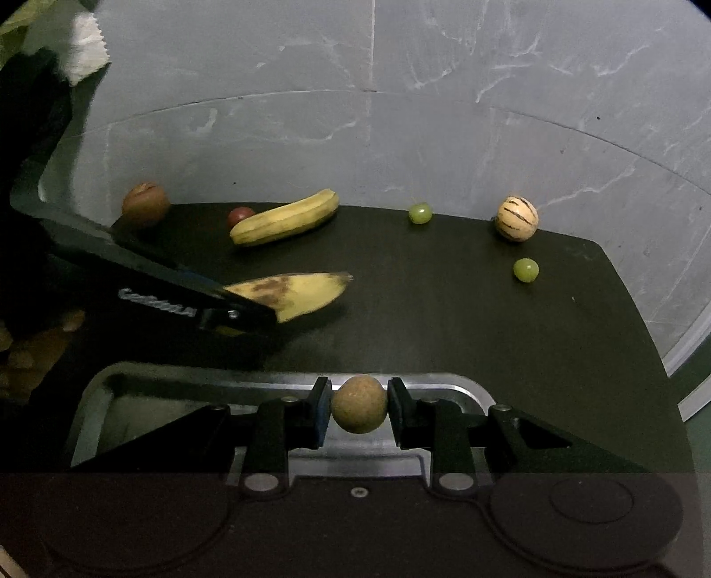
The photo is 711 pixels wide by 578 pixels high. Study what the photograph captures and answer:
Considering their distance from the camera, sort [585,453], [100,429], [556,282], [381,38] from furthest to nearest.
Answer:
[556,282] → [381,38] → [100,429] → [585,453]

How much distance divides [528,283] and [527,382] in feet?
0.393

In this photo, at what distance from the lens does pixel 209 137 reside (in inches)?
13.39

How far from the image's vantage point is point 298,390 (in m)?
0.211

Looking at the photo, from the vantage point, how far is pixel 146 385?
209 millimetres

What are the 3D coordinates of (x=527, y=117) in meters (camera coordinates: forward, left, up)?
(0.289, -0.181, 0.209)

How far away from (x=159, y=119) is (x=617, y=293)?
60.1 centimetres

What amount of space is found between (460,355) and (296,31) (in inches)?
13.73

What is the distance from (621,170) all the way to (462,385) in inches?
14.16

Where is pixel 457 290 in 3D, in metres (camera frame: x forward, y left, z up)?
(0.300, -0.089, 0.017)

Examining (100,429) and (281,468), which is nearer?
(281,468)

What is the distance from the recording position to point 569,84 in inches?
9.72

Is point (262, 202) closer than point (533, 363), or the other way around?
point (533, 363)

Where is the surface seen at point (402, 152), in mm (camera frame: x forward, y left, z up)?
(343, -45, 174)

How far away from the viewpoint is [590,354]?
251mm

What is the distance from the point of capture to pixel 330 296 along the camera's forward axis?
22.5cm

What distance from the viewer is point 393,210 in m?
0.391

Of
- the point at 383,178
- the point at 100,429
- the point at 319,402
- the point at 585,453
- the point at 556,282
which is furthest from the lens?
the point at 383,178

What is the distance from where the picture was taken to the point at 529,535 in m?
0.038

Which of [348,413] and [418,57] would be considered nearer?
[348,413]

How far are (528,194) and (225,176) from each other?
15.04 inches

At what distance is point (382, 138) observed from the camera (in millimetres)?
334

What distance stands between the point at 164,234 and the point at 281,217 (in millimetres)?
170
